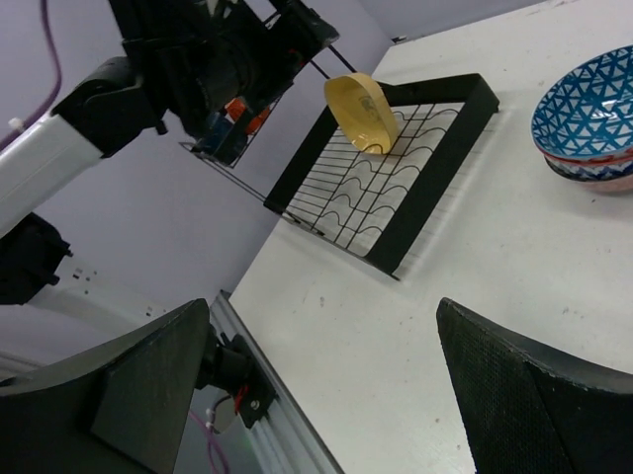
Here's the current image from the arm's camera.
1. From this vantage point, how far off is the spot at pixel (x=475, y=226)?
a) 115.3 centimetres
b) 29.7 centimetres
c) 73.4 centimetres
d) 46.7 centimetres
d)
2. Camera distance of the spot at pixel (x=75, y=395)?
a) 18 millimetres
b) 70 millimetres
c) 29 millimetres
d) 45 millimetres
b)
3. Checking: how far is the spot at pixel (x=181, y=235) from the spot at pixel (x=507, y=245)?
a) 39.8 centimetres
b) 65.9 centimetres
b)
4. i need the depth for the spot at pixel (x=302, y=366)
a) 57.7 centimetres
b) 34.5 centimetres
a)
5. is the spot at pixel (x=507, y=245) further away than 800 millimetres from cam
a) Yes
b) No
b)
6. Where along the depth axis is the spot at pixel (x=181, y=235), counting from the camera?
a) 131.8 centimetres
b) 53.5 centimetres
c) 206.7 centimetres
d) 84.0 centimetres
d)
